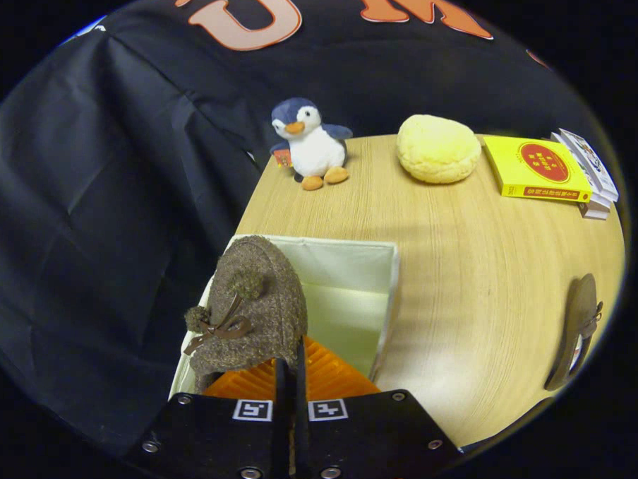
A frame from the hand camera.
Comparing point (135, 321) and the light wood-grain table at (469, 277), the smaller distance from the camera belongs to the light wood-grain table at (469, 277).
Comparing point (185, 305) and the brown shoe at (250, 309), the smaller distance from the camera belongs to the brown shoe at (250, 309).
Comparing point (383, 158) and point (219, 245), the smaller distance from the camera belongs to point (383, 158).
Comparing point (425, 391) and point (140, 244), the smaller distance from the camera belongs to point (425, 391).
Point (289, 109) lies at roughly 38.2 centimetres from the camera.
In the real scene, the brown shoe at (250, 309) and the light wood-grain table at (469, 277) are separated by 32.9 centimetres, point to point.
Between point (185, 305) and point (425, 391), the distance is 74.4 centimetres.
